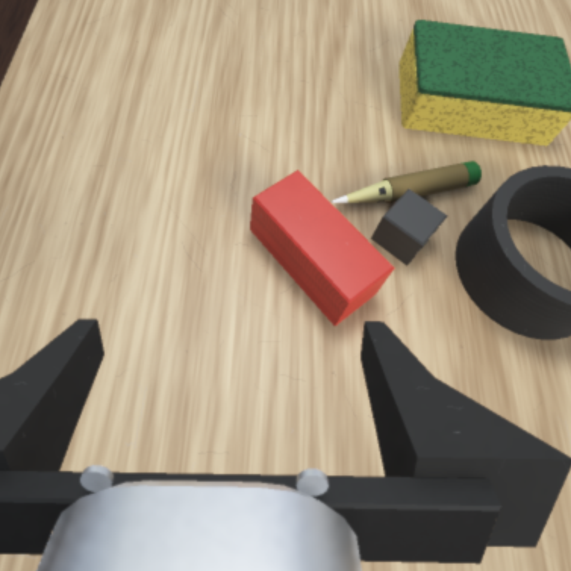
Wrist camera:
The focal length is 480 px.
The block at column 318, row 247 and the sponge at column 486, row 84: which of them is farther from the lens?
Probably the sponge.
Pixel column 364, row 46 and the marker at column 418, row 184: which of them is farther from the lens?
Probably pixel column 364, row 46.
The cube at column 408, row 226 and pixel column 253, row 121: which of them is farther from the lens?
Probably pixel column 253, row 121.
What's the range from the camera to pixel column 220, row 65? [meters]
I'd estimate 0.361 meters.
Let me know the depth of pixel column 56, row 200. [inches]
About 11.7 inches.
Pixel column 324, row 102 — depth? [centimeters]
I'd estimate 35.7 centimeters.
